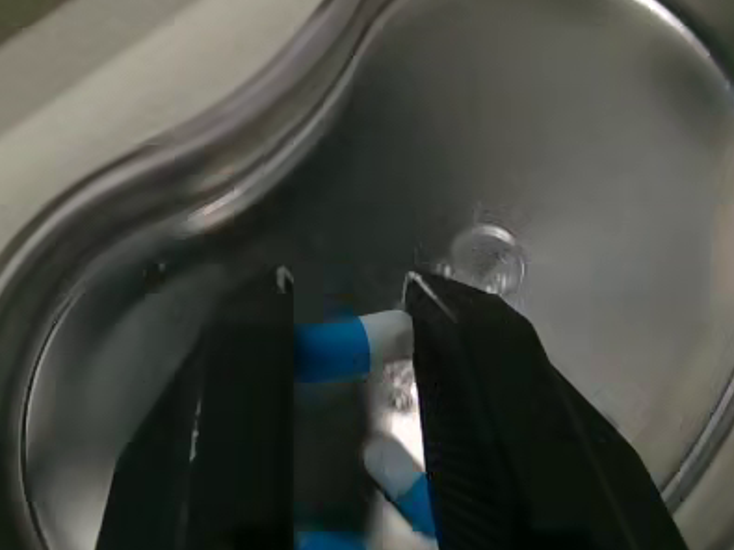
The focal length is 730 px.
[request] The spot at pixel (212, 117) nearer to the lens than the spot at pixel (666, 51)? Yes or no?
[reply] yes
[request] The spot at pixel (99, 359) nearer to the lens than the spot at pixel (727, 52)? Yes or no?
[reply] yes
[request] Please report the distance between the lens and the spot at pixel (517, 77).
[reply] 14.6 cm
[request] Tell me the distance from the viewpoint to the spot at pixel (155, 80).
[reply] 13.4 cm
[request] The spot at pixel (671, 62) is how far from the camera?
[reply] 15.1 cm
